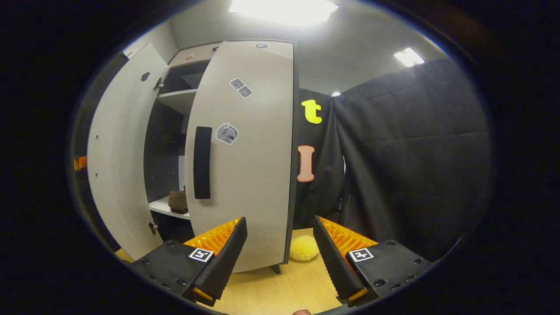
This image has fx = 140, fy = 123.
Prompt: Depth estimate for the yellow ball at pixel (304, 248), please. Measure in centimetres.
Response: Depth: 47.4 cm.

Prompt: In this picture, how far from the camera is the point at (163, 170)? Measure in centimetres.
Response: The point at (163, 170) sits about 43.9 cm away.

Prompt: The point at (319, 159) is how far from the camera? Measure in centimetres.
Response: That's 112.0 cm.

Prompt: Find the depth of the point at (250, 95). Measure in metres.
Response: It's 0.296 m away.

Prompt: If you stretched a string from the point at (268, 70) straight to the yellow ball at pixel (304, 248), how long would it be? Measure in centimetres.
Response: Roughly 73.5 cm in a straight line.

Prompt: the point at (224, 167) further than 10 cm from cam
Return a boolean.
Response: true

